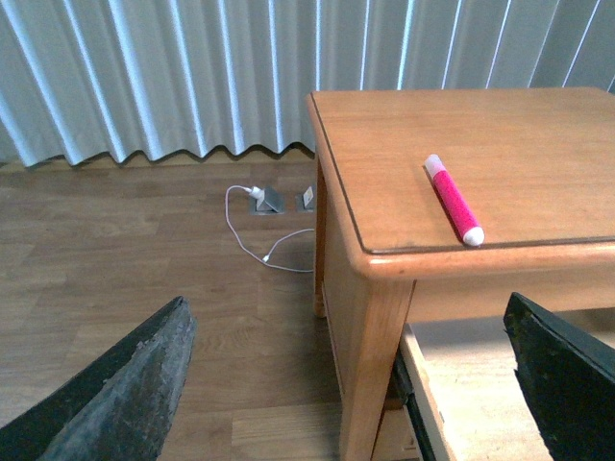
Query: Determine whether the point at (437, 61) or the point at (175, 160) is closer to the camera.
Result: The point at (437, 61)
Query: How far off is the point at (352, 179) from whoever took this picture (m)? No need to be exact.
Result: 0.4 metres
Query: Can you tell how far the point at (37, 129) is from the camera (m)? No need to be exact.
Result: 1.4 metres
Query: How much distance lies between the point at (437, 61) and the point at (175, 160), point to point (m)? No need to be exact.
Result: 1.1 metres
Query: If I drew a straight line from the point at (430, 146) to the point at (37, 129), how long would it be (m)? No need to be exact.
Result: 1.5 metres
Query: How far would I have to move to get from the point at (104, 200) to the point at (352, 179) in a straight line (m)? No need to be exact.
Result: 1.2 metres
